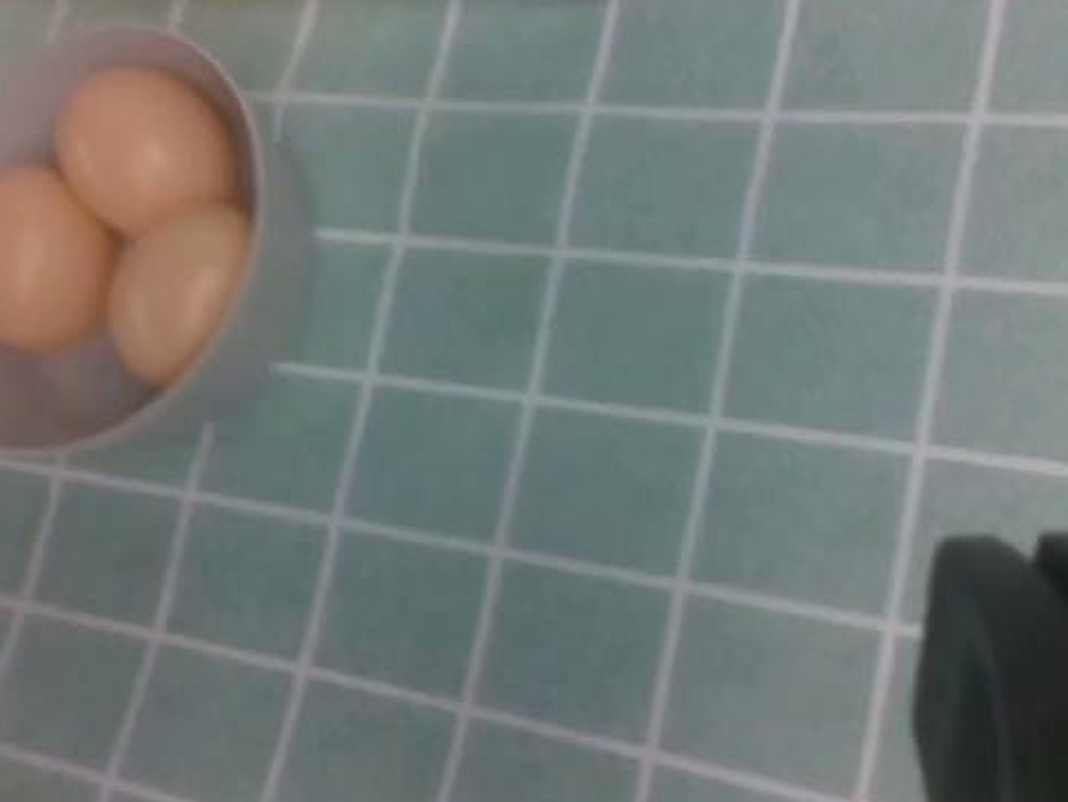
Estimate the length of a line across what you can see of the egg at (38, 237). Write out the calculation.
Real size: about 4.9 cm
Endpoints: (20, 347), (49, 172)
Size in pixels = sqrt((49 - 20)^2 + (347 - 172)^2) = 177 px
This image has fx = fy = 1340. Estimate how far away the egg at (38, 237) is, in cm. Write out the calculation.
Depth = focal length * real size / size in pixels = 1340 * 4.9 / 177 = 37.1 cm
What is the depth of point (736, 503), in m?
0.32
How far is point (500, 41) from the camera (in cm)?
37.2
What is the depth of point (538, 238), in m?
0.35
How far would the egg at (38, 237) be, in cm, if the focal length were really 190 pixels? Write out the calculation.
Depth = focal length * real size / size in pixels = 190 * 4.9 / 177 = 5.3 cm
